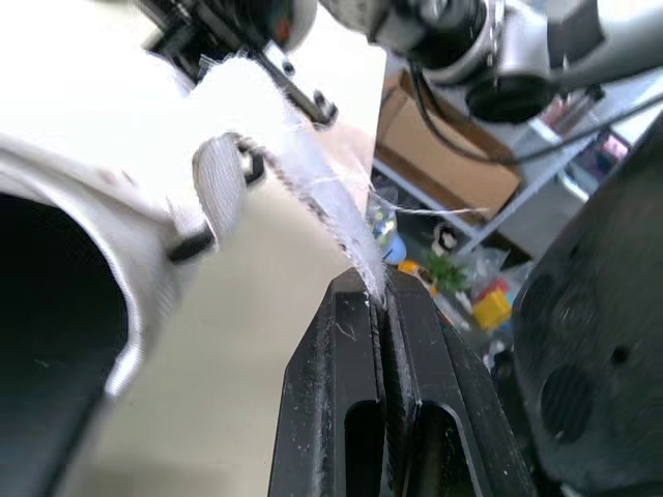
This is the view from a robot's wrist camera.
The photo places pixel (x=435, y=23) at a depth of 24.0 cm.
distance from pixel (x=189, y=65) to pixel (x=339, y=359) is roughly 15.6 cm
From where the picture was taken, pixel (x=553, y=51) is about 28.1 cm away.
The z-distance from the camera to pixel (x=387, y=374) is 6.6 cm.
The 3D distance between pixel (x=528, y=49) and pixel (x=435, y=23) comes to 8.6 cm.
Pixel (x=528, y=49) is at a depth of 28.1 cm.
The range from the camera to pixel (x=339, y=359) is 6.3 cm.
